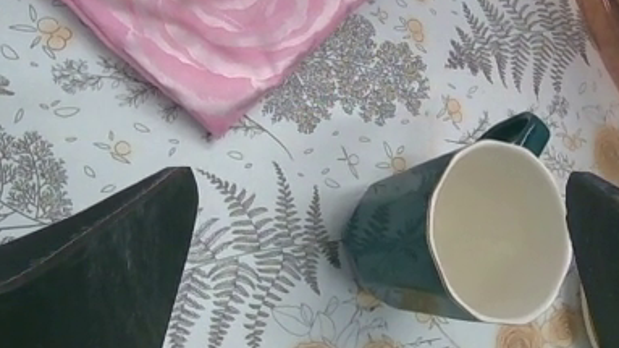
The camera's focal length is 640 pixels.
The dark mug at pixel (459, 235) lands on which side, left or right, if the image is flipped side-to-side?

left

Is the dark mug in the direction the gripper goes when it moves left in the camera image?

no

